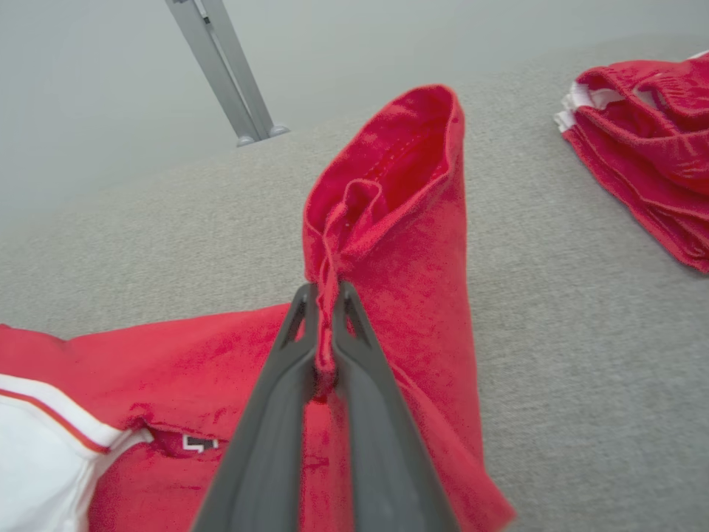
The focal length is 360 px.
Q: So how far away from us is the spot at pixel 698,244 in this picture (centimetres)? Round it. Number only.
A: 19
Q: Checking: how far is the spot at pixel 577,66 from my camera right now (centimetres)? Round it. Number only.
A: 34
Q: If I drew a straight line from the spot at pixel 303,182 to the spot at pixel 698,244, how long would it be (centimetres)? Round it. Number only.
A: 25
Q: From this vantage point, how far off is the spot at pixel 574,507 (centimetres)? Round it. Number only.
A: 15
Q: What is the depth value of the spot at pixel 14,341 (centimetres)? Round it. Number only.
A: 22
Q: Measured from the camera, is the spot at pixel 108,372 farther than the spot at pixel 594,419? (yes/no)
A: Yes.
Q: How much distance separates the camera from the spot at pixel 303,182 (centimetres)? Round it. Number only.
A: 30
